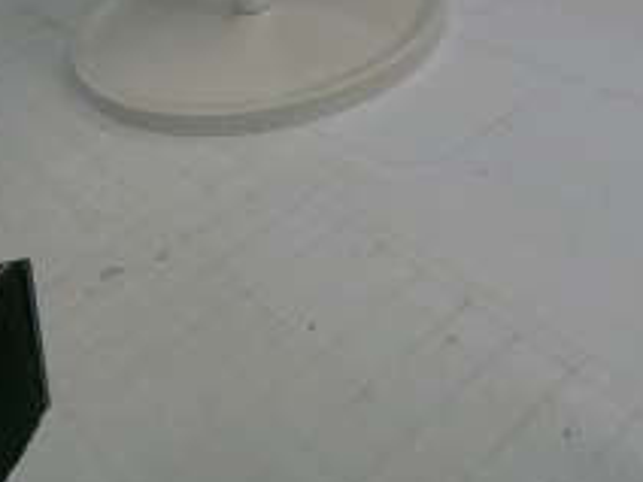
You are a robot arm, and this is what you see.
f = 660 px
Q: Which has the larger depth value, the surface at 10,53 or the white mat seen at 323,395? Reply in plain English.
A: Between the surface at 10,53 and the white mat seen at 323,395, the one lying at greater depth is the surface at 10,53.
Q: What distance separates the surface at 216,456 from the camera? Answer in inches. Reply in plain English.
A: In this image, the depth of the surface at 216,456 is roughly 7.4 inches.
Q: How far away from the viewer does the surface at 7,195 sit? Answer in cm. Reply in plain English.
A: The depth of the surface at 7,195 is 28.9 centimetres.
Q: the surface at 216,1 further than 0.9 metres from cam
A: no
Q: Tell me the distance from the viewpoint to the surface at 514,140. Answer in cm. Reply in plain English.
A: The surface at 514,140 is at a depth of 27.6 centimetres.
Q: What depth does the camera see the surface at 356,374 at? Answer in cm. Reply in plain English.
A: Measured from the camera, the surface at 356,374 is 20.2 centimetres away.
